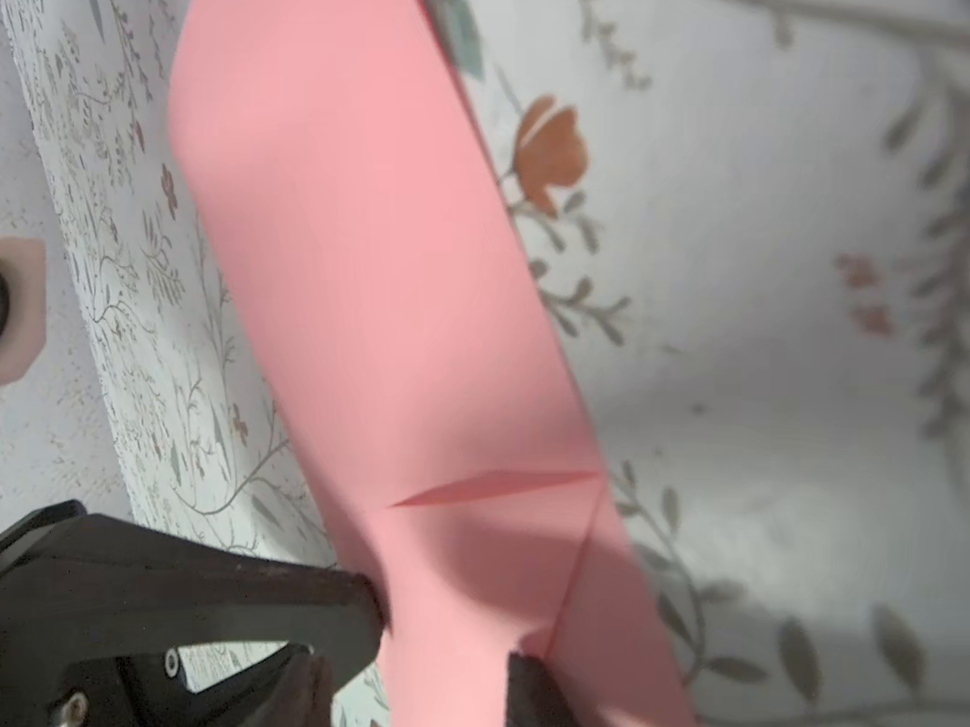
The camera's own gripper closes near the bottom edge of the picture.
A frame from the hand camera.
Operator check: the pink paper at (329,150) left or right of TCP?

Left.

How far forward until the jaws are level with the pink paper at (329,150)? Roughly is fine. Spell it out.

Forty-eight millimetres.

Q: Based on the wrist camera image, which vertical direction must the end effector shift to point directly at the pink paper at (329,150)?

Up.

